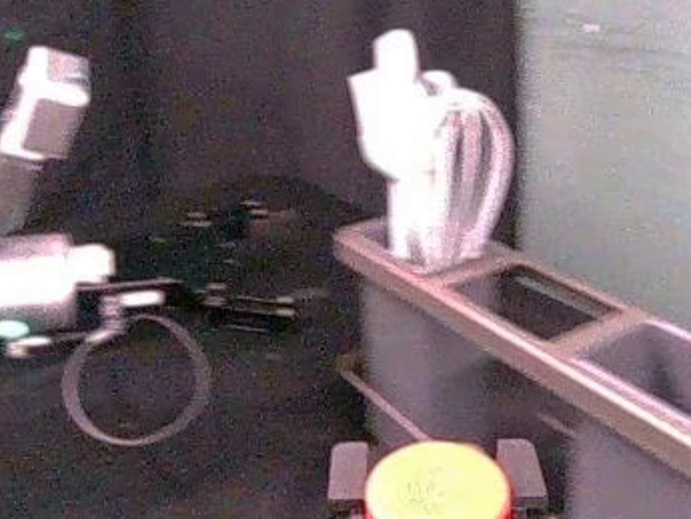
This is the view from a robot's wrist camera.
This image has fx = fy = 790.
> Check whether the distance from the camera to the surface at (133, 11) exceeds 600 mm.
Yes
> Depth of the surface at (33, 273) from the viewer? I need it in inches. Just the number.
17.9
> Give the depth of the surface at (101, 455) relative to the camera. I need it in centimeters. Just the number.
51.5
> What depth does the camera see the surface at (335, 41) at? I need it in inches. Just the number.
37.8
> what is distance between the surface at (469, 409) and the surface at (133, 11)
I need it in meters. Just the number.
0.627
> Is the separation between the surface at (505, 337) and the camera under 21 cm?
No
